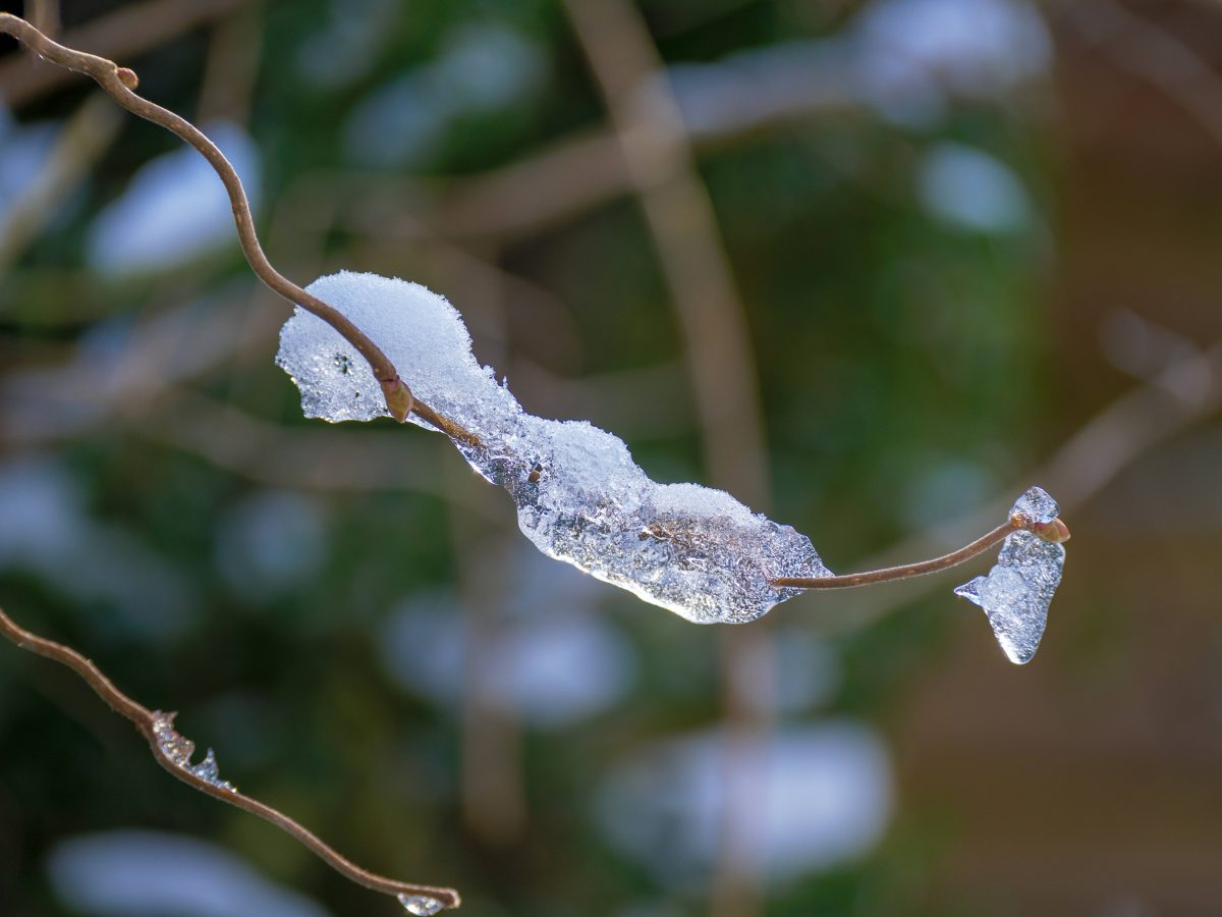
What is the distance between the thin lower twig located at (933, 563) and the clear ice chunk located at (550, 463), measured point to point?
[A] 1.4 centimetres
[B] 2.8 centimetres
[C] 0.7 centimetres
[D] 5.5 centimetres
[D] 5.5 centimetres
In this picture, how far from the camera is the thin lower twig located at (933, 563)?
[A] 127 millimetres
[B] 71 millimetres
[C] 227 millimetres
[C] 227 millimetres
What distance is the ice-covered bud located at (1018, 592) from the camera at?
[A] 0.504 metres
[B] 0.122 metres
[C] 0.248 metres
[C] 0.248 metres
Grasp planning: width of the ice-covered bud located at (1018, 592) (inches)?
0.5 inches
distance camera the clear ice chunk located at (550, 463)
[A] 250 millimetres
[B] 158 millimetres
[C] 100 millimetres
[A] 250 millimetres
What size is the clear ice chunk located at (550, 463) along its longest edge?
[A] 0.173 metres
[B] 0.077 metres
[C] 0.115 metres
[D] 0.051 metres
[B] 0.077 metres
